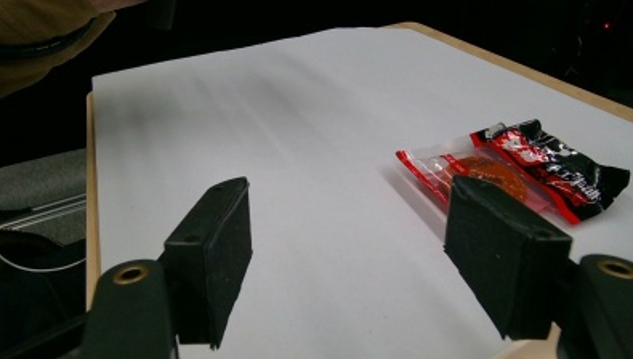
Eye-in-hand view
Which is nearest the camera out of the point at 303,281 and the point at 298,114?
The point at 303,281

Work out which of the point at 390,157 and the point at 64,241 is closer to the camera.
The point at 390,157

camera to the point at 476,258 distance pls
About 85 mm

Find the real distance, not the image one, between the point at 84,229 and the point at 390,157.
About 1189 mm

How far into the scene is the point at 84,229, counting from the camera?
About 1152 mm

